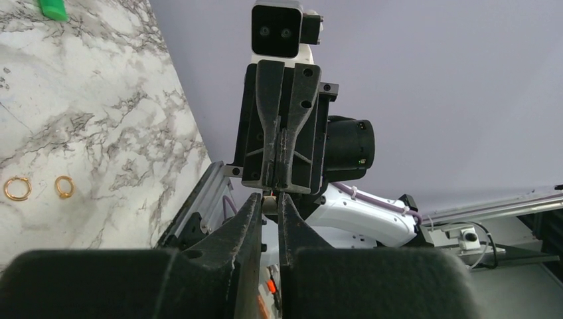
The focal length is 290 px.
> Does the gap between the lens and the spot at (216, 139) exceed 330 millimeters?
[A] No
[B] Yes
B
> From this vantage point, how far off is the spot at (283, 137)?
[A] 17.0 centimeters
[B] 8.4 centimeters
A
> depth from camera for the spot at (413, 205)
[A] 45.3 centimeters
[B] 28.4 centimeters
A
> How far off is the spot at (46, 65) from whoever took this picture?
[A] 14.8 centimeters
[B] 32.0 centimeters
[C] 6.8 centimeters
B
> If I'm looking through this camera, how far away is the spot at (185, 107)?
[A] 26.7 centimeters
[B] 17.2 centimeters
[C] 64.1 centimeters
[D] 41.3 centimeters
C
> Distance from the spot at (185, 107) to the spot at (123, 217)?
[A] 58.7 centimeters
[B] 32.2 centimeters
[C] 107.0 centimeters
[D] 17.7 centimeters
B
